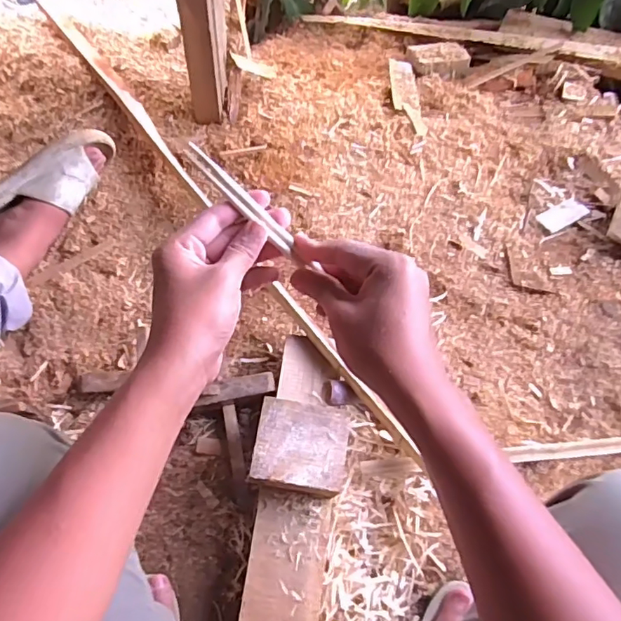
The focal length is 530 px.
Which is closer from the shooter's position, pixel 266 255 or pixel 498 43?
pixel 266 255

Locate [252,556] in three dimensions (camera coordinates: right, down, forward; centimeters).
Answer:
(-7.3, 30.9, 66.1)

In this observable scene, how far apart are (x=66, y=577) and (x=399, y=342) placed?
0.241 m

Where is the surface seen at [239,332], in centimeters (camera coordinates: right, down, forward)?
(-11.7, 3.6, 86.7)

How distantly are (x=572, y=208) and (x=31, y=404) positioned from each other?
101.4cm

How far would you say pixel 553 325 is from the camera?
35.25 inches

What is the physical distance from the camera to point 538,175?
42.27 inches

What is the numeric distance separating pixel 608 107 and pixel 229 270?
1146 millimetres

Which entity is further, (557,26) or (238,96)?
(557,26)

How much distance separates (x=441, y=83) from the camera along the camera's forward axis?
3.817ft

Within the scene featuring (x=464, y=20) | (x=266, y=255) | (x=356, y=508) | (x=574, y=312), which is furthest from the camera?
(x=464, y=20)

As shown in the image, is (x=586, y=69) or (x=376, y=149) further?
(x=586, y=69)

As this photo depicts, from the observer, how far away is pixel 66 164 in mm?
913

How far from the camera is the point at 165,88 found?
1.101m

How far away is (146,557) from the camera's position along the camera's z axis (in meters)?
0.705

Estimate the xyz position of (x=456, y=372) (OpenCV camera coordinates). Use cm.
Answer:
(23.0, 9.8, 84.5)

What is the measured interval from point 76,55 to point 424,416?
1.163 m

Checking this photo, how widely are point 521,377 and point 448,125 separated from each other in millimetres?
556

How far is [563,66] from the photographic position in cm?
120.5

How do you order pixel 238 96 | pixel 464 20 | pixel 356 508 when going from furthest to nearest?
pixel 464 20 → pixel 238 96 → pixel 356 508

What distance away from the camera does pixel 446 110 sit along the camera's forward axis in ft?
3.712

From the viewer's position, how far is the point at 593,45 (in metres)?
1.204

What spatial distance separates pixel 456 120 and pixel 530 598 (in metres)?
1.010
